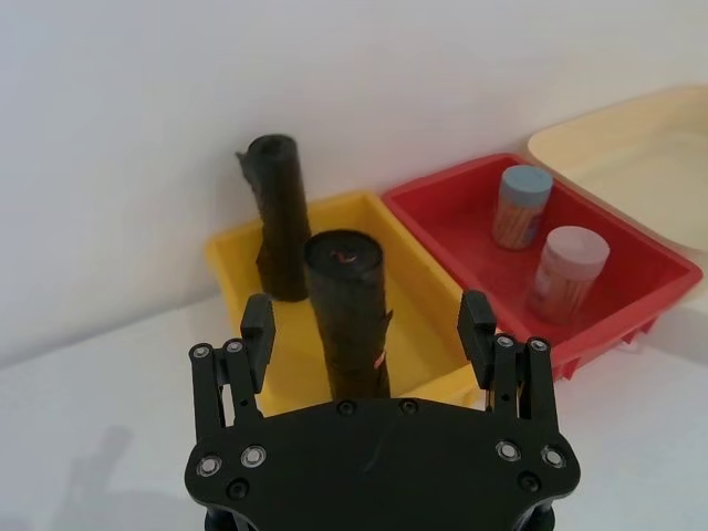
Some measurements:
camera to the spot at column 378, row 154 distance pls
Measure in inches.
roughly 17.5 inches
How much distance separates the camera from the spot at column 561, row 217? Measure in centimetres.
roughly 45.9 centimetres
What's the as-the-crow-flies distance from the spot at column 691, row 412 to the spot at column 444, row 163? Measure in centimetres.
roughly 33.1 centimetres
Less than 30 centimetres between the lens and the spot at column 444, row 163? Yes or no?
no
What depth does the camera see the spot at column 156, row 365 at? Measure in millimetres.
roughly 399 millimetres
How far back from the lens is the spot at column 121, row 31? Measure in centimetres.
roughly 28.3 centimetres
